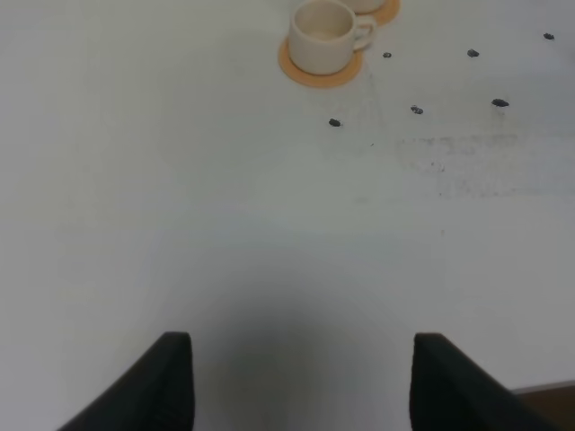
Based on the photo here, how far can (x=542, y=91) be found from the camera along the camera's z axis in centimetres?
44.7

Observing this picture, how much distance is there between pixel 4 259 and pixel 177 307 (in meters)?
0.116

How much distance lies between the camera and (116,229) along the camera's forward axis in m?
0.361

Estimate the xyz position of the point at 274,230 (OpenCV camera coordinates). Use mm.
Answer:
(-12, 9, 364)

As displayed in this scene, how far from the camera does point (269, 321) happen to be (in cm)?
33.2

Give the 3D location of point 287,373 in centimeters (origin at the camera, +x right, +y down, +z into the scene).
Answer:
(-0.3, 8.9, 30.9)

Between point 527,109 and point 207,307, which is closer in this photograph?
point 207,307

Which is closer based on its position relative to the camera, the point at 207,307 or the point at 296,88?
the point at 207,307

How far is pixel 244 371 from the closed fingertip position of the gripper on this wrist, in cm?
19.7

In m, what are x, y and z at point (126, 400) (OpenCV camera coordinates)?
(-0.027, 0.030, 0.090)

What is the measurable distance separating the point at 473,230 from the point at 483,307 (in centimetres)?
5.7

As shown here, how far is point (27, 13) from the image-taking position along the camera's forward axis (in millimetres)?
465

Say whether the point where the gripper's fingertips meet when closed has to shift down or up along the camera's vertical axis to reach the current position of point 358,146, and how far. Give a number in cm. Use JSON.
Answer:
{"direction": "up", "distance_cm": 8.1}

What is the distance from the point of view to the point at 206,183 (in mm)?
381

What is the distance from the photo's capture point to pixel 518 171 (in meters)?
0.394

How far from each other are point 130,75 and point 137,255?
159 millimetres

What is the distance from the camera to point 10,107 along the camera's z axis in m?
0.411

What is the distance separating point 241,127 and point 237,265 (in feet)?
0.371

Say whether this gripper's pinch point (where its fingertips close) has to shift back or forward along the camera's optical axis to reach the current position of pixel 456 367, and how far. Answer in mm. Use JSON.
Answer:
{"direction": "back", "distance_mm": 23}

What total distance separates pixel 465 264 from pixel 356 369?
0.099m

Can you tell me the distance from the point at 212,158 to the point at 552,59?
1.002 ft

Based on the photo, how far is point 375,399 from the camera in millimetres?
309

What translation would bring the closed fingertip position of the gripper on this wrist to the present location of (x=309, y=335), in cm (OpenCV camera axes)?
(0.7, 4.1, 20.4)

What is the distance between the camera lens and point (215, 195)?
37.6 centimetres

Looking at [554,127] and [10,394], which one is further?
[554,127]
